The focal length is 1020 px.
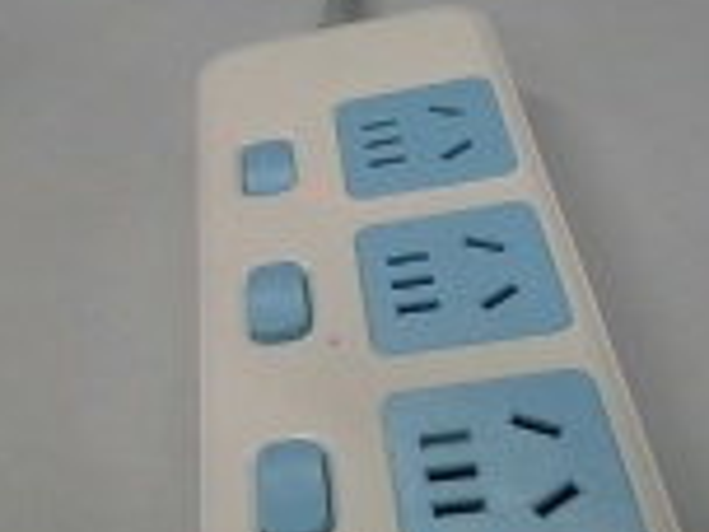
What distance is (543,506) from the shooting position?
15.9cm

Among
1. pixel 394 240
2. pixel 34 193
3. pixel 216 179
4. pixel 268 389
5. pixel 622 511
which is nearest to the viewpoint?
pixel 622 511

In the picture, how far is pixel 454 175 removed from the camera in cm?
21.2

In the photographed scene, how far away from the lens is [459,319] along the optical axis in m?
0.186

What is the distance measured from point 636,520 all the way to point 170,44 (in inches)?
8.56

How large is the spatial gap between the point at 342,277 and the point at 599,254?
66 mm

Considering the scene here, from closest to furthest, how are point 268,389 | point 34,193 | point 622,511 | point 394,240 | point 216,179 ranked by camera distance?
point 622,511, point 268,389, point 394,240, point 216,179, point 34,193

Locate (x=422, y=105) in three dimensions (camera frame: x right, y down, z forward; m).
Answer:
(0.013, -0.035, 0.230)

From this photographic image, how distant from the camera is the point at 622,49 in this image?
0.282 meters

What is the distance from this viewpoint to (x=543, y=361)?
17.7cm

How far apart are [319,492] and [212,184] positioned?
85 mm

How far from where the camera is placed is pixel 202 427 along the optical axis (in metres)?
0.177

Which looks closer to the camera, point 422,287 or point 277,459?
point 277,459

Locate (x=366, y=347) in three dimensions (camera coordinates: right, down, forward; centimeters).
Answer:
(0.1, 1.5, 18.3)

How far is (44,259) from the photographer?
255 millimetres

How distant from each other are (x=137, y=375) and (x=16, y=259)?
0.058 meters

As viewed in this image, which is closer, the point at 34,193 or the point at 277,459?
the point at 277,459

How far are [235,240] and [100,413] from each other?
4.9cm

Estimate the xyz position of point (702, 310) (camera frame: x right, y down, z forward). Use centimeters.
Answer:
(6.7, 0.9, 21.9)

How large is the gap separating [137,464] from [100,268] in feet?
0.205

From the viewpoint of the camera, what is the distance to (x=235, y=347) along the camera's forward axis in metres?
0.188

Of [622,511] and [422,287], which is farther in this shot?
[422,287]

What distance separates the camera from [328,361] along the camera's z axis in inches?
7.18
